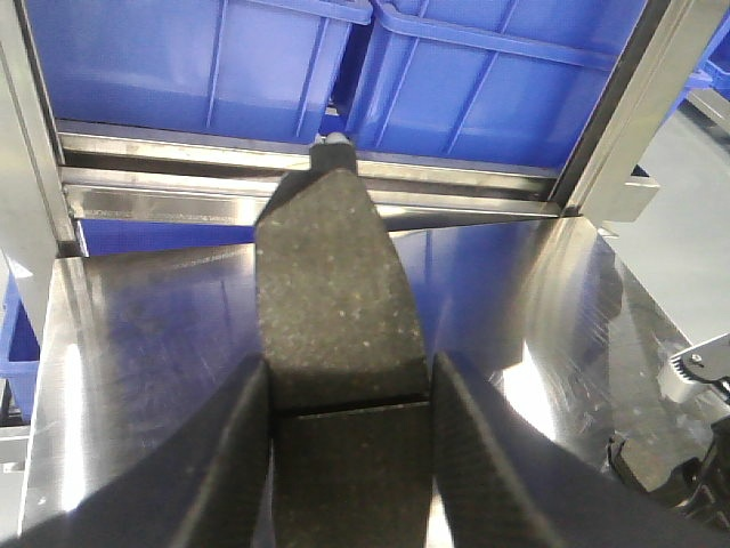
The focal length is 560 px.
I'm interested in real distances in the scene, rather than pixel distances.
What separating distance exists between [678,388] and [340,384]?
33.8 cm

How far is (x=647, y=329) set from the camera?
1.914 ft

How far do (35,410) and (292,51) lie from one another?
1.333ft

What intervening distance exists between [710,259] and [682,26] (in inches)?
60.20

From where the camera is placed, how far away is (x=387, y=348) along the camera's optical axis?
111mm

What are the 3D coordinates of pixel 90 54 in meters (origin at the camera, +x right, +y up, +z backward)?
(-0.248, 0.186, -0.536)

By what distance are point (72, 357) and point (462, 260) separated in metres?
0.393

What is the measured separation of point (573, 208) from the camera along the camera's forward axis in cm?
71.6

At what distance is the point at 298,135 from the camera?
65.8 cm

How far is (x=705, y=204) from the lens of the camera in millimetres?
2333

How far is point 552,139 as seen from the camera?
29.35 inches

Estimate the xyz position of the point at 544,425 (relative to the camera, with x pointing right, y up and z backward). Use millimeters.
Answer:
(166, -151, -488)

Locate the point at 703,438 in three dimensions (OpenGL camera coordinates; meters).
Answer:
(0.308, -0.166, -0.498)

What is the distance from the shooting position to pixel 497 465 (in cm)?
7.5

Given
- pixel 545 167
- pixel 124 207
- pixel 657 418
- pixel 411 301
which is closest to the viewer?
pixel 411 301

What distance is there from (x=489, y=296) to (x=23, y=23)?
1.576ft

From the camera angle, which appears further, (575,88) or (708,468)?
(575,88)

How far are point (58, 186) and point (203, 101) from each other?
0.171m

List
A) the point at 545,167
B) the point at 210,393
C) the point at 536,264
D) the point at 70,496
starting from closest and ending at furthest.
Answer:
1. the point at 70,496
2. the point at 210,393
3. the point at 536,264
4. the point at 545,167

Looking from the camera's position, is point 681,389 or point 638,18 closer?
point 681,389

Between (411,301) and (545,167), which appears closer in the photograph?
(411,301)

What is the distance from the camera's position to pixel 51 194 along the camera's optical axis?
0.519 m

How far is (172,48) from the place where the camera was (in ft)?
1.814
